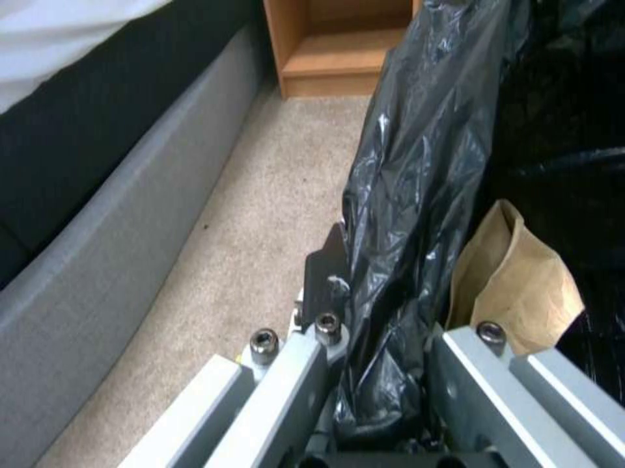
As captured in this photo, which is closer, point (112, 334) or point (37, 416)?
point (37, 416)

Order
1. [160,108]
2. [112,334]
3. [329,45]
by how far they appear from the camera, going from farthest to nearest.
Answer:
[329,45]
[160,108]
[112,334]

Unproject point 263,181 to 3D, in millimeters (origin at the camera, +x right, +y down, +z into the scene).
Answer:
(-118, -102, 759)

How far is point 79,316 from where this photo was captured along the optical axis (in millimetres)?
470

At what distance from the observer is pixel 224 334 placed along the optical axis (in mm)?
536

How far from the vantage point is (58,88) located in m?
0.422

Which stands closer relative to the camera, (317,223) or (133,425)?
(133,425)

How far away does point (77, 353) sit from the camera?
479mm

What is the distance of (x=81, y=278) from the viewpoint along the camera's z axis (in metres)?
0.461

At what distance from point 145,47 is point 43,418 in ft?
1.531

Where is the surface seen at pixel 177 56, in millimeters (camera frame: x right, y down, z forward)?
(-266, -268, 619)

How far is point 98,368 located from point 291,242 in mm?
366

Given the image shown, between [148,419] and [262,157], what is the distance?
0.510 m

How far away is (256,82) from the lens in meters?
0.951

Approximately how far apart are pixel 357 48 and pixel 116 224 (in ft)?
2.393

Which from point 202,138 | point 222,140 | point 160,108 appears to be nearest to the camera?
point 160,108

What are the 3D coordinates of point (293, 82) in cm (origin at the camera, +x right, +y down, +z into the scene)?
(-5.6, -34.9, 94.4)

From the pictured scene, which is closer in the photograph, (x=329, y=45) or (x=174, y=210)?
(x=174, y=210)

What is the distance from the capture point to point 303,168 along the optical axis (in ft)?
2.490

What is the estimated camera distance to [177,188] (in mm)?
639

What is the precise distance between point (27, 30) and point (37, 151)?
0.110m

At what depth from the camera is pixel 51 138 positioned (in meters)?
0.425

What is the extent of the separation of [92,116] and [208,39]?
317 mm
